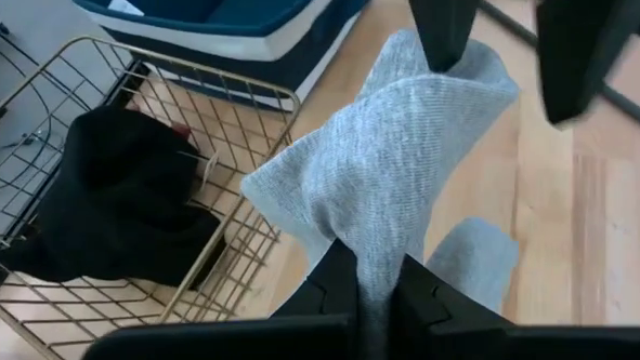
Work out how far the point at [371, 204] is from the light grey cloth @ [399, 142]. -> approximately 0.016 meters
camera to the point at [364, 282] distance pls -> approximately 0.077 meters
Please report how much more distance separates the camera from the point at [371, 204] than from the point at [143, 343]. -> approximately 0.046 meters
